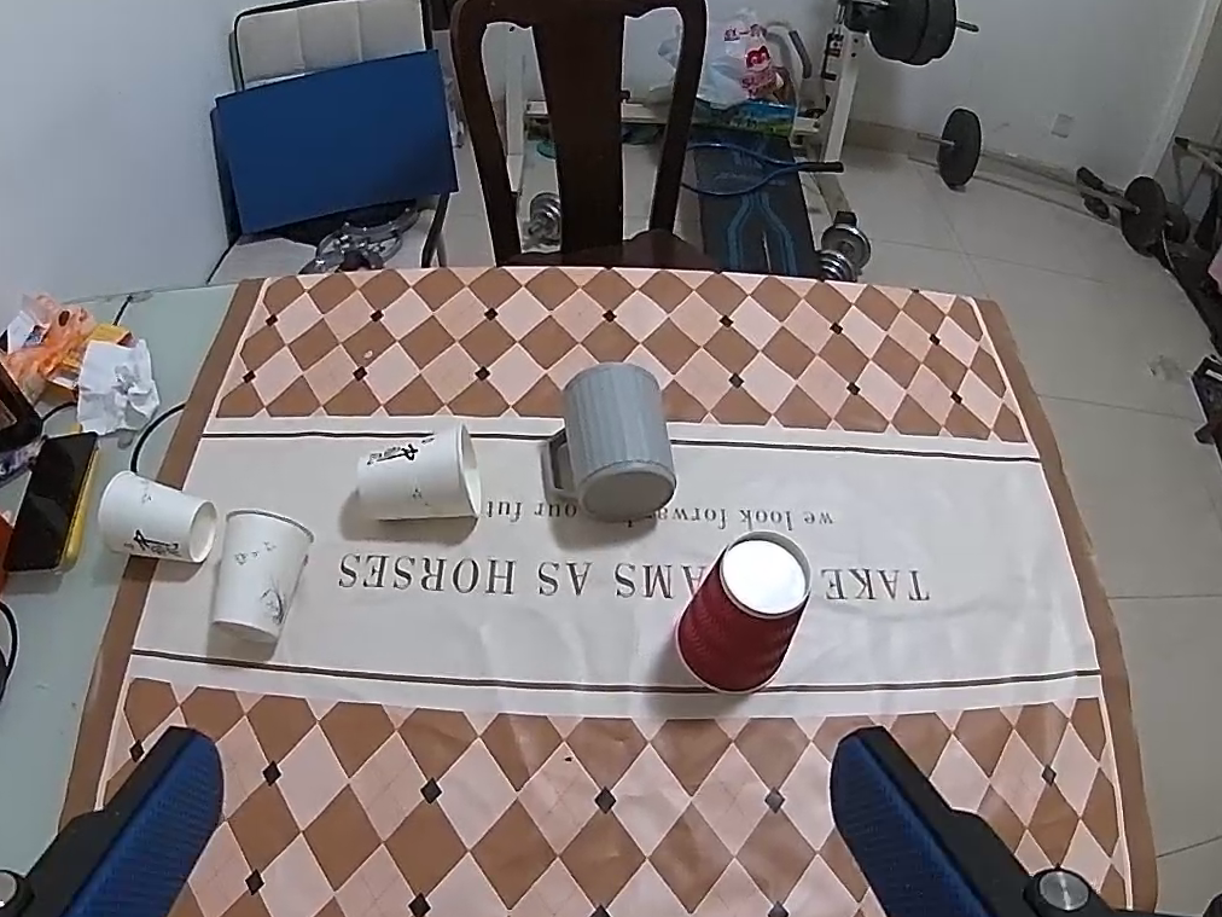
Split the photo with one vertical cut so the white paper cup located at (x=265, y=549) and the grey mug land in different parts: is the grey mug in the right or left part?
A) right
B) left
Answer: A
If the photo were flipped upside down, which of the grey mug or the red ribbed paper cup located at (x=742, y=620) would end up nearer the bottom edge?
A) the grey mug
B) the red ribbed paper cup
Answer: A
If the photo were a map with north at the top, would the red ribbed paper cup located at (x=742, y=620) be south of the grey mug?
A) yes
B) no
Answer: A
Which way would a fan aimed from the red ribbed paper cup located at (x=742, y=620) at the white paper cup located at (x=265, y=549) push the air, right or left as seen by the camera?
A) right
B) left
Answer: B
